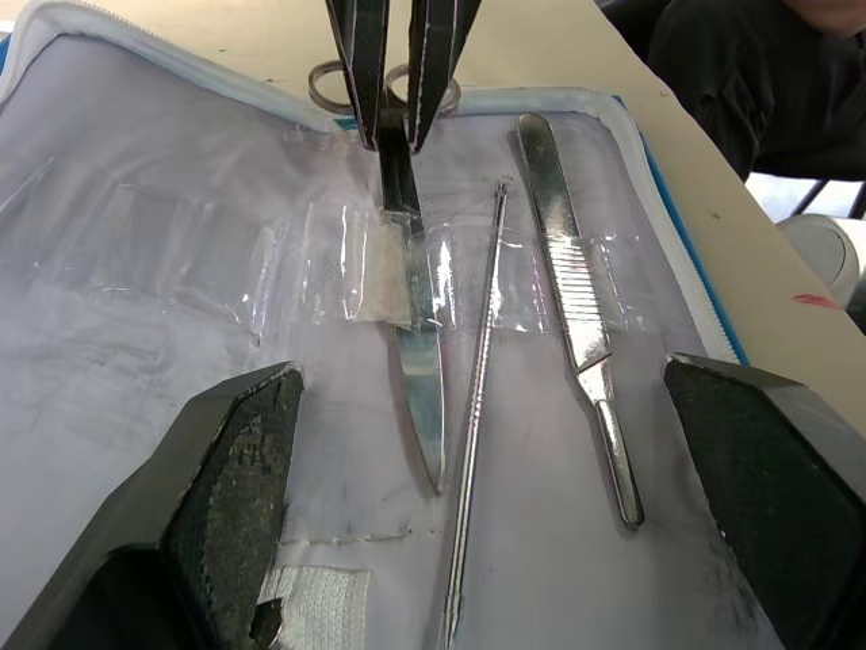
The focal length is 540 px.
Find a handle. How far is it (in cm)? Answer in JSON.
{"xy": [617, 457], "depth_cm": 9.2}
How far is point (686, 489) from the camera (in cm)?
8.9
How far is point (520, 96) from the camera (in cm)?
17.3
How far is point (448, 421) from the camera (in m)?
0.097
